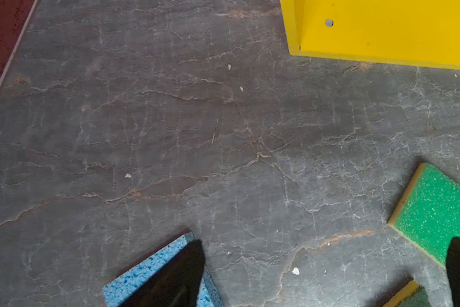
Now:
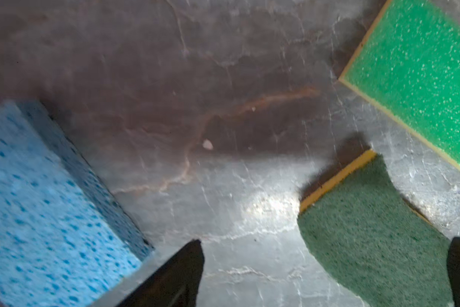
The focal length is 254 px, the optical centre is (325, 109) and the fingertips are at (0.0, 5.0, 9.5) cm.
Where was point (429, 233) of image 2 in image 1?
out of view
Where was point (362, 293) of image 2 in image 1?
out of view
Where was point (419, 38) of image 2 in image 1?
[442, 200]
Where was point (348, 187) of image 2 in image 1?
out of view
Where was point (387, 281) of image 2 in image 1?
out of view
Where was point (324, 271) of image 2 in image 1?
out of view
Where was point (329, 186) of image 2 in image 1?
out of view
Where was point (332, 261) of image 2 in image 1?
out of view
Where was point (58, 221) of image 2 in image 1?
out of view
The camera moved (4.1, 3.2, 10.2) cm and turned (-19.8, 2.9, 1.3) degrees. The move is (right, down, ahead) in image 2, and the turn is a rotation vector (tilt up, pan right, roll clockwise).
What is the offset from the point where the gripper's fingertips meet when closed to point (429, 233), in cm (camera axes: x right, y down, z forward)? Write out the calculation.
In image 1: out of view, so can't triangulate
Estimated depth: about 16.3 cm
Right of the camera: about 6.7 cm
Down from the camera: about 7.5 cm
Offset = (right, down, depth) - fingertips = (6.7, 7.5, 16.3) - (0.0, 5.0, 9.5) = (6.7, 2.5, 6.8) cm
Is that point where the fingertips would close? no
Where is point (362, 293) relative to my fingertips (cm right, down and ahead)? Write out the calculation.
In image 1: out of view, so can't triangulate
Estimated depth: about 16.0 cm
Right of the camera: about 2.4 cm
Down from the camera: about 10.9 cm
Offset = (right, down, depth) - fingertips = (2.4, 10.9, 16.0) - (0.0, 5.0, 9.5) = (2.4, 5.9, 6.5) cm
Is that point where the fingertips would close? no
